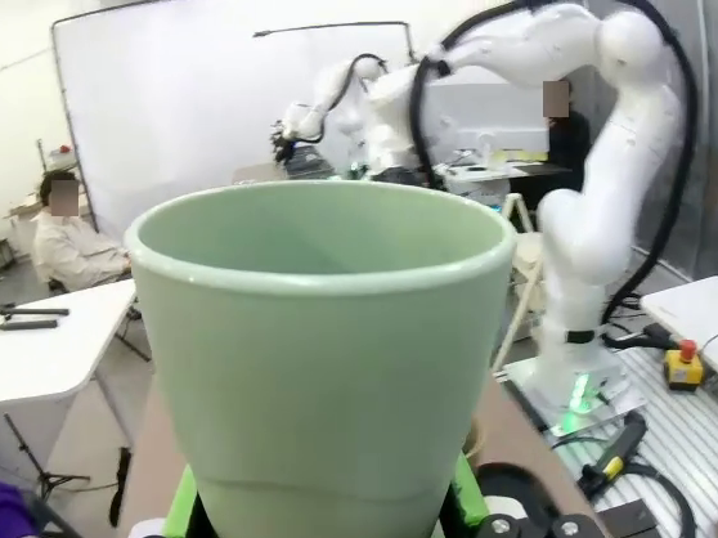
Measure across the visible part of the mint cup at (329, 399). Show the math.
Physical span ≈ 5.8 cm
Edge pixels: (166, 399), (476, 399)
Span in pixels = 476 - 166 = 310 px
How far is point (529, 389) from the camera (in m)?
0.872
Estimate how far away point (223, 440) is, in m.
0.078
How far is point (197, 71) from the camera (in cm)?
268.1
